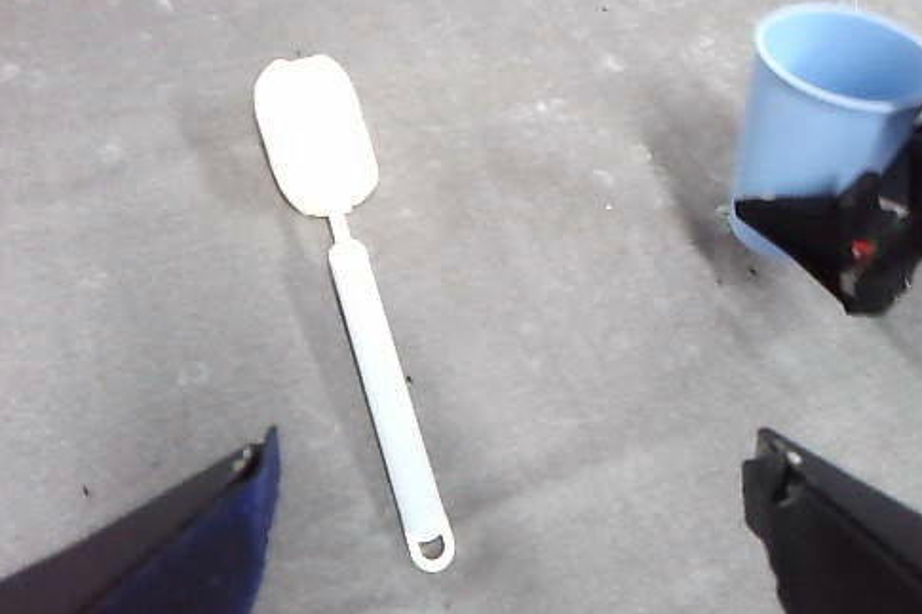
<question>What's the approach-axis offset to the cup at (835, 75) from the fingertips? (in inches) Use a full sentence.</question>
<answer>Along the tool axis, the cup at (835, 75) sits beyond the tool tip by 12.5 in.</answer>
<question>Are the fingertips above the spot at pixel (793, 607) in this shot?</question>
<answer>Yes.</answer>
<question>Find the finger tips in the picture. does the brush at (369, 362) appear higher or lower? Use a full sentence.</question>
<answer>In the picture, the brush at (369, 362) appears higher than the finger tips.</answer>
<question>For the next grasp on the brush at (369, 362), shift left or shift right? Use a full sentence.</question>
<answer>For alignment with the brush at (369, 362), the direction of travel is left.</answer>
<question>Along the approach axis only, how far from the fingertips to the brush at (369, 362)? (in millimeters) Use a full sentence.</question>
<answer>Along the tool axis, the brush at (369, 362) sits beyond the tool tip by 250 mm.</answer>
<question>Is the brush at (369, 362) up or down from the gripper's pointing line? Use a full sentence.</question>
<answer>For pointing at the brush at (369, 362), the required vertical shift in the gripper frame is down.</answer>
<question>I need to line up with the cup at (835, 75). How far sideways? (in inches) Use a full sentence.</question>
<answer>The off-center distance of the cup at (835, 75) from the gripper centerline is 6.1 in right.</answer>
